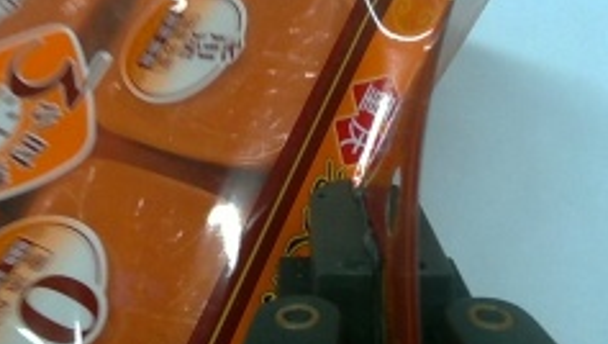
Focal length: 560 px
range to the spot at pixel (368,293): 78 mm
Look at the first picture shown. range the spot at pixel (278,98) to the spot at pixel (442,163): 59 mm
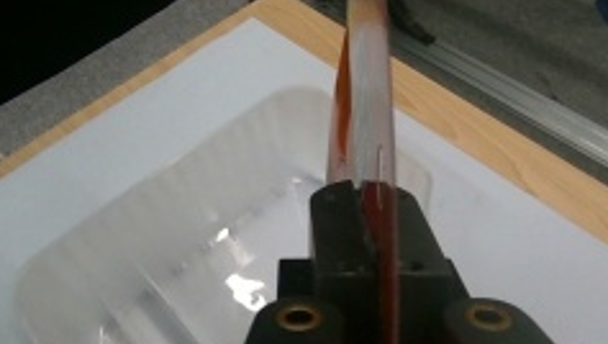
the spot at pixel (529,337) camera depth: 65 mm
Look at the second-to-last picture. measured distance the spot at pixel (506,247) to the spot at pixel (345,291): 85 mm
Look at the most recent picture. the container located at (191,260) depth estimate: 419 mm
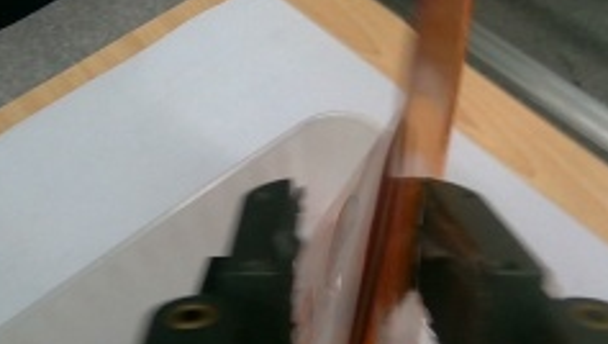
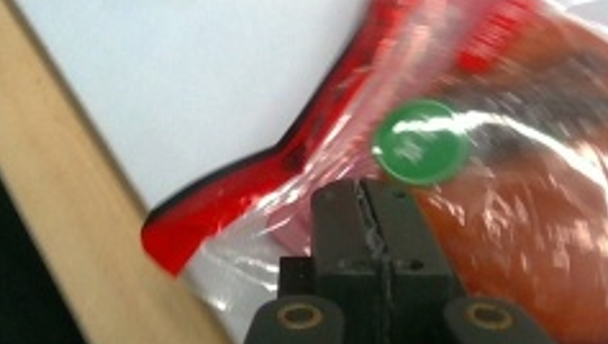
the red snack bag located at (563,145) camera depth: 90 mm
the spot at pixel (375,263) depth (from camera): 75 mm
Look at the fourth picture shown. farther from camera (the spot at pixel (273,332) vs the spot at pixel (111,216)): The spot at pixel (111,216)
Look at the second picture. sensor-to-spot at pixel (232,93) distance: 530 mm
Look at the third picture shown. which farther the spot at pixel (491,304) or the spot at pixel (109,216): The spot at pixel (109,216)
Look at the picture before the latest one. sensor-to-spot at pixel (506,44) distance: 1292 mm
